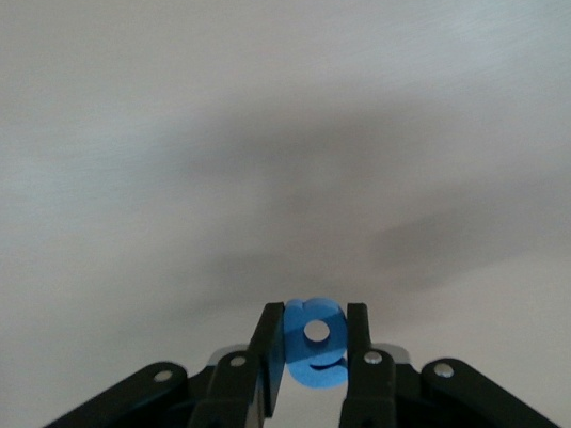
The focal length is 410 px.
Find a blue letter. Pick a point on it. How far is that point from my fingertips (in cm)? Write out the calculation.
Where the fingertips would meet: pixel (315, 323), depth ≈ 16.4 cm
Blue letter: pixel (316, 344), depth ≈ 14.9 cm
Forward = object depth - fingertip depth = 14.9 - 16.4 = -1.5 cm
Right of the fingertips ≈ 0.1 cm
Down from the fingertips ≈ 0.2 cm
Distance = √(forward² + right² + down²) = √((-1.5)² + 0.1² + 0.2²) = 1.5 cm
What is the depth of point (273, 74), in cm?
19.3
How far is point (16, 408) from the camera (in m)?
0.246
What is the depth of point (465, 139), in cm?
19.2
